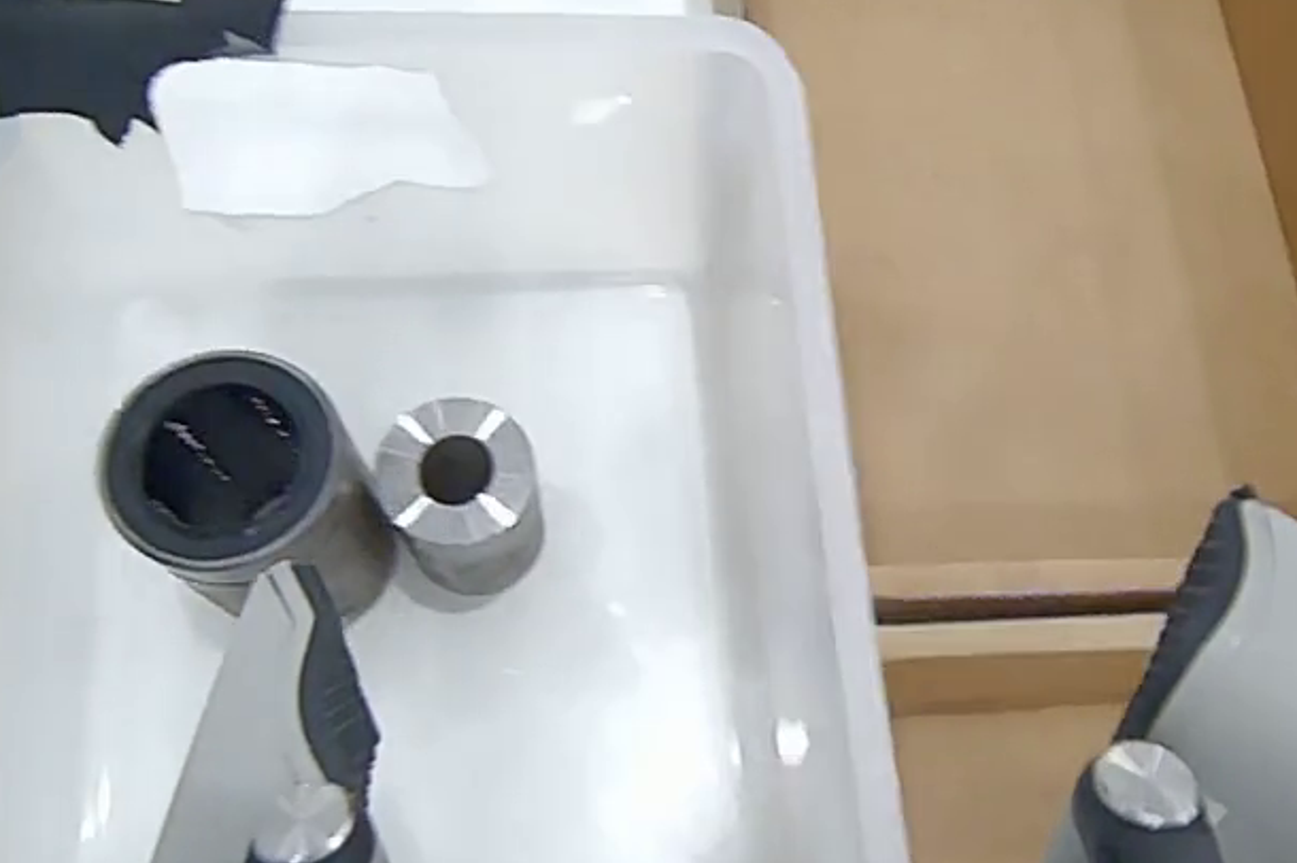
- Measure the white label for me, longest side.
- approximately 7 centimetres
